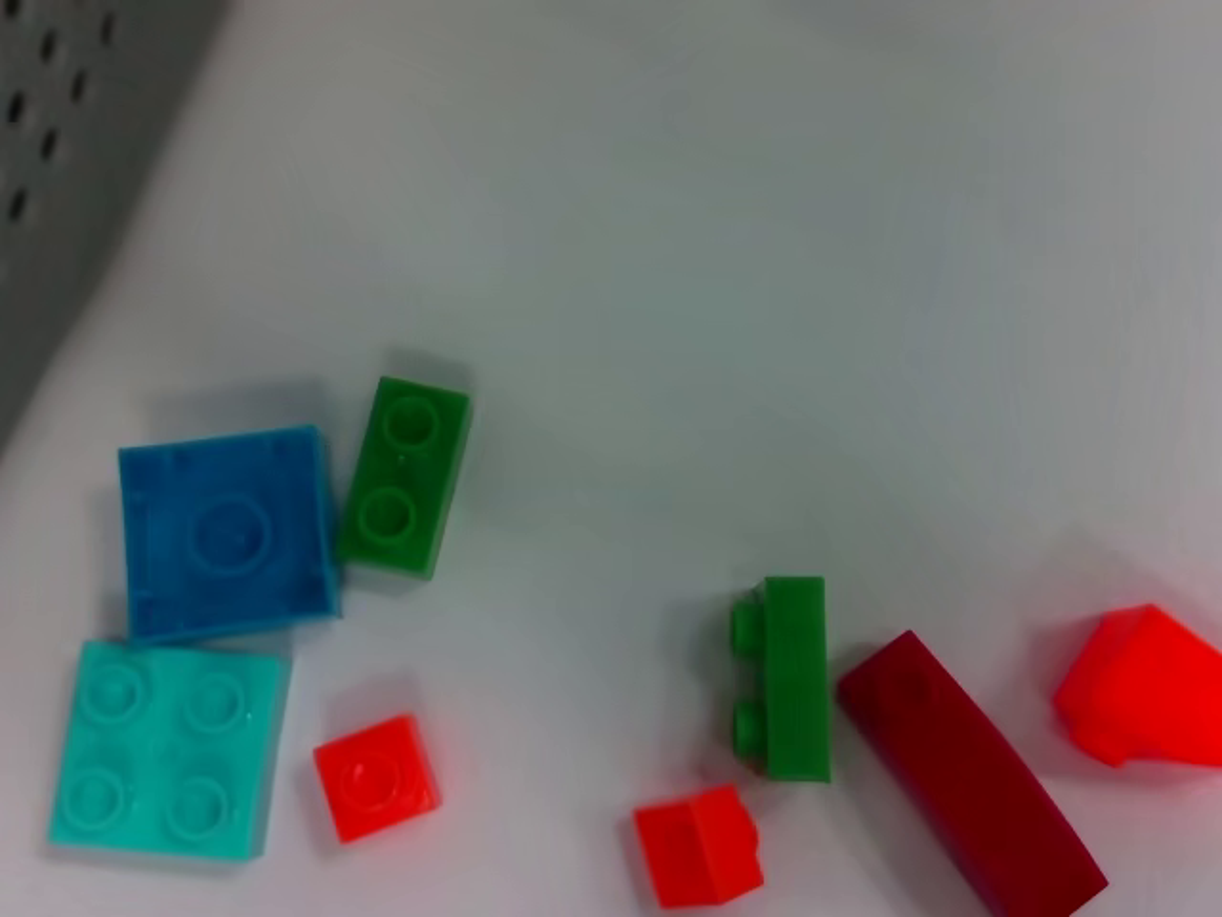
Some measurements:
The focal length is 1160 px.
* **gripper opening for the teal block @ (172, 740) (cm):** 3.2
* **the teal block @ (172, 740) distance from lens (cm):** 18.2
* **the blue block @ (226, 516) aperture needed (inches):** 1.3
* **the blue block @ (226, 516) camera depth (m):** 0.188
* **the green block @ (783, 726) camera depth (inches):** 7.0
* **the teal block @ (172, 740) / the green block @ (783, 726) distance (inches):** 3.7
